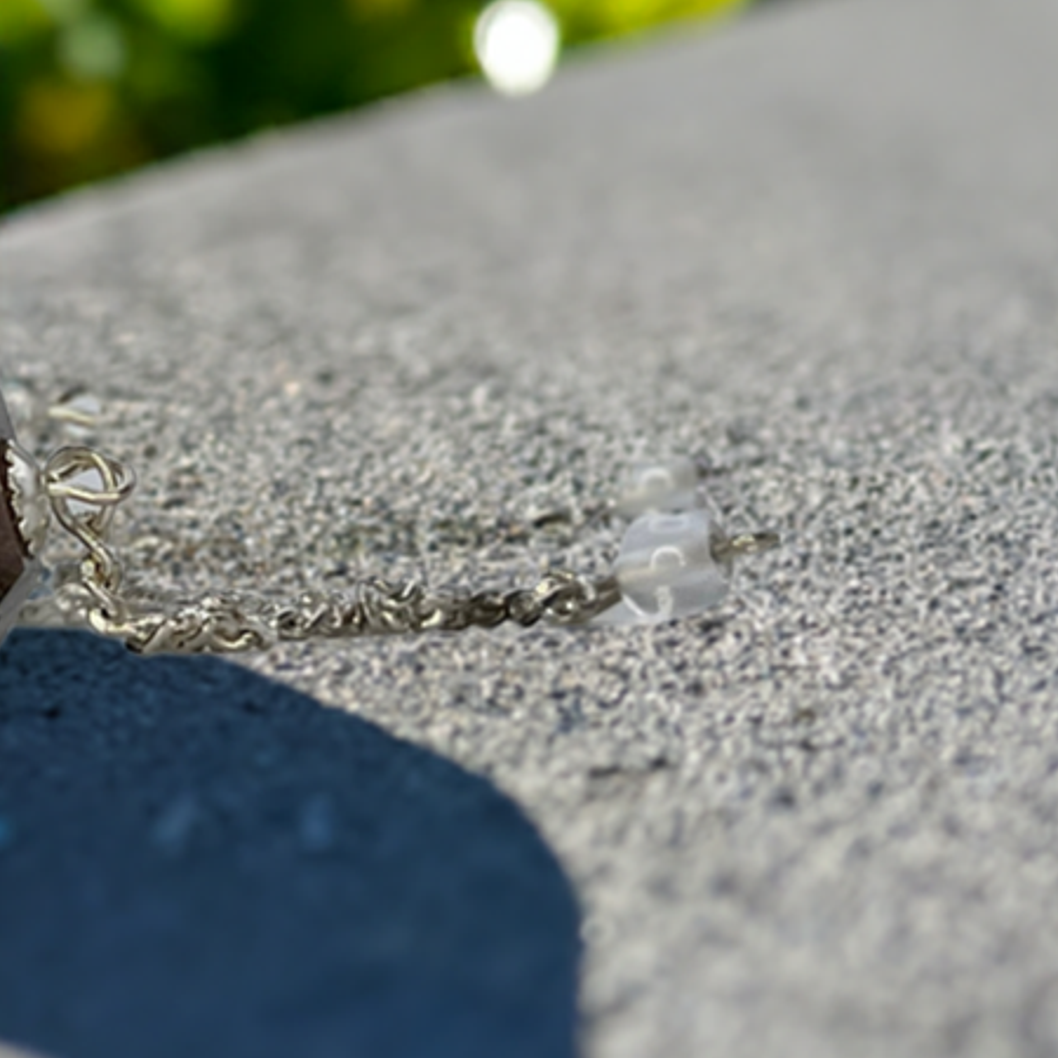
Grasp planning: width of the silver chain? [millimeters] It measures about 2 millimetres.
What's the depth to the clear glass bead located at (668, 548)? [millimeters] About 195 millimetres from the camera.
